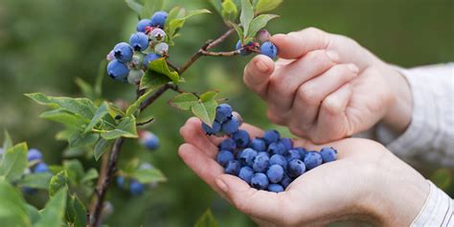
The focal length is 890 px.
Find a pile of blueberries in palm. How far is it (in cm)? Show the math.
Pixel: (264, 156)
Opposite edges: (202, 128), (335, 159)
Apparent size = √((335 − 202)² + (159 − 128)²) = 137 px
Physical size ≈ 9.9 cm
Depth = focal length × physical size / apparent size = 890 × 9.9 / 137 = 64.3 cm
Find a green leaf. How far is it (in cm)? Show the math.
Pixel: (66, 103)
Opposite edges: (25, 95), (95, 110)
Apparent size = √((95 − 25)² + (110 − 95)²) = 72 px
Physical size ≈ 4.6 cm
Depth = focal length × physical size / apparent size = 890 × 4.6 / 72 = 56.9 cm
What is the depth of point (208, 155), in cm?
68.1
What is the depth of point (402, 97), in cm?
83.9
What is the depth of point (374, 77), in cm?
77.3
